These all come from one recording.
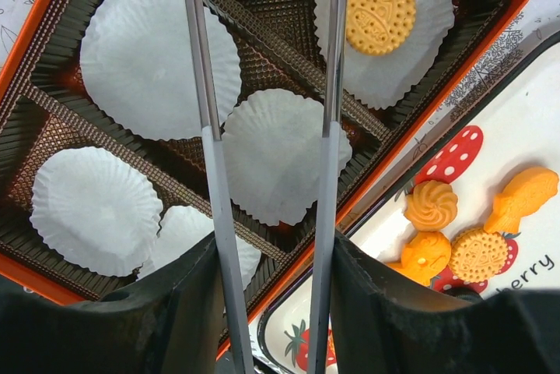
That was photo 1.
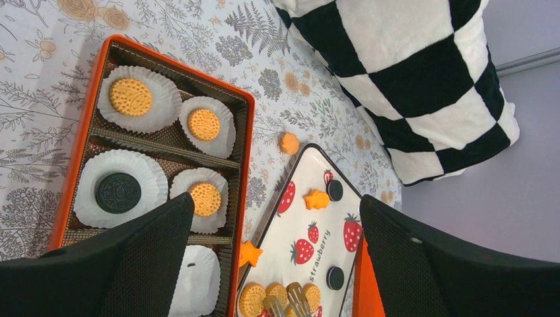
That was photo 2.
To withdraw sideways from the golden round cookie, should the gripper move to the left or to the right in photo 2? right
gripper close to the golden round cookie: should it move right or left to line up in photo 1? right
